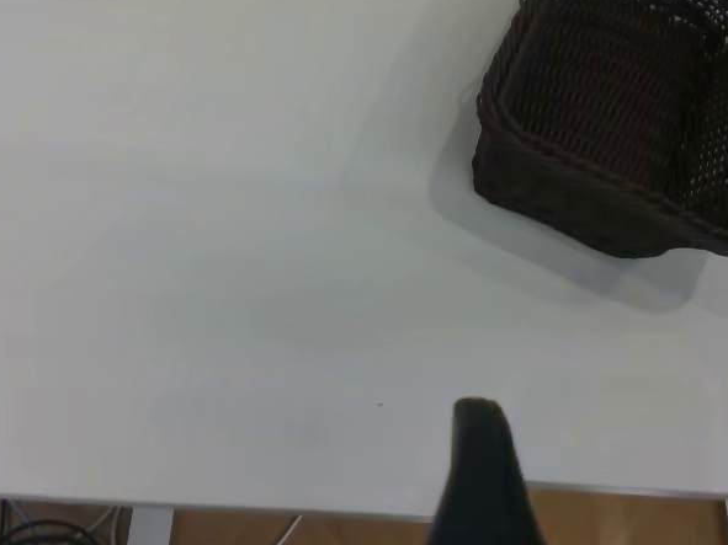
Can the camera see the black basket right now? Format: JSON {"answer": true}
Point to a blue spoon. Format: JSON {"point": null}
